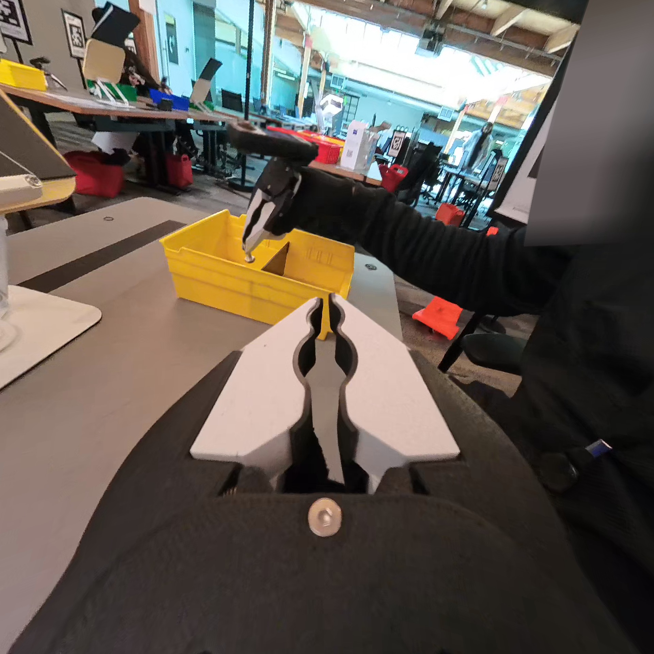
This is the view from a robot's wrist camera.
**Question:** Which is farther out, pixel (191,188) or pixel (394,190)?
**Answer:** pixel (191,188)

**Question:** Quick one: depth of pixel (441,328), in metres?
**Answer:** 1.78 m

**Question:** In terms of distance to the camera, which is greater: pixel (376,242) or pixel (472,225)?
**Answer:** pixel (472,225)

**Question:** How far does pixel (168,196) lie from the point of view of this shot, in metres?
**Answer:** 2.85 m

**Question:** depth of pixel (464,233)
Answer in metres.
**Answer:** 0.45 m

